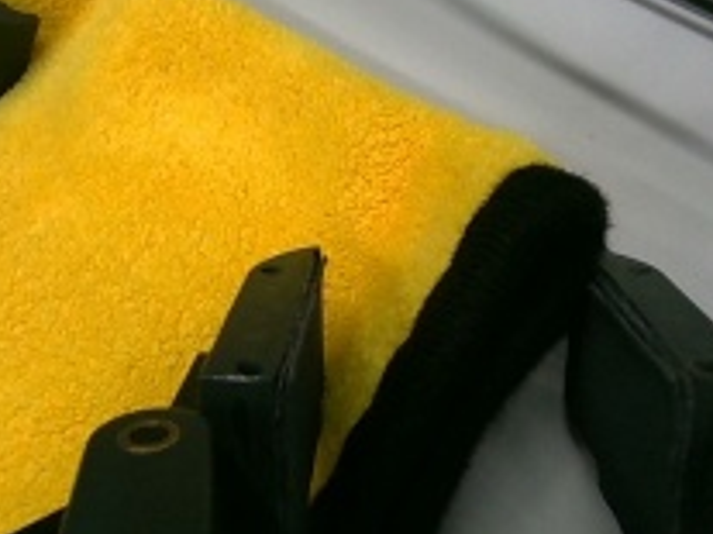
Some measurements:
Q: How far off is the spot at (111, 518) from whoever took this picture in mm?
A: 57 mm.
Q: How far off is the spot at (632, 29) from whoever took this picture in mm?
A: 140 mm.
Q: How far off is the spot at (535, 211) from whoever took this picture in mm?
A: 87 mm.
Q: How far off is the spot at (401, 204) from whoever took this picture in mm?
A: 123 mm.
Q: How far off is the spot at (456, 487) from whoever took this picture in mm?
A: 109 mm.
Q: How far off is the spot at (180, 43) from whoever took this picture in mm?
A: 147 mm.
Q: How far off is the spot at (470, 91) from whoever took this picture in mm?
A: 143 mm.
